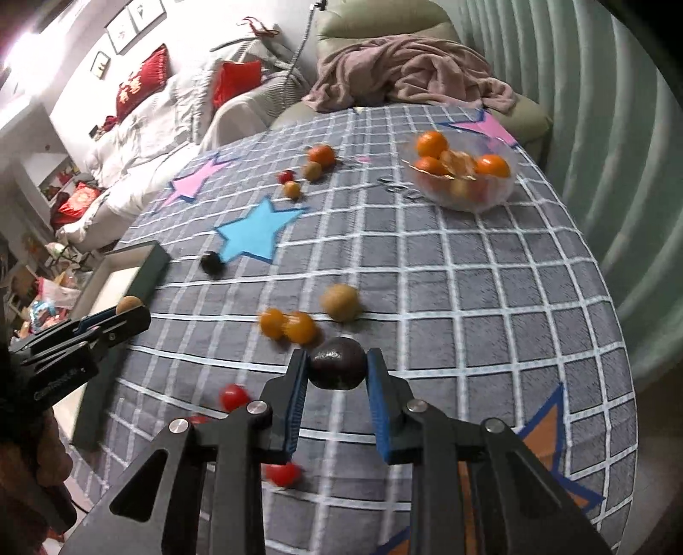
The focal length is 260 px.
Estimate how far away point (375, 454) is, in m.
0.13
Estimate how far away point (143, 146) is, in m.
1.40
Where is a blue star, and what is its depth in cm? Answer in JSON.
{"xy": [250, 235], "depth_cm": 28.4}
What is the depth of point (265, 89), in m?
0.85
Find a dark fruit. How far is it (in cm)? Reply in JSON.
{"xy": [340, 361], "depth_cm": 11.2}
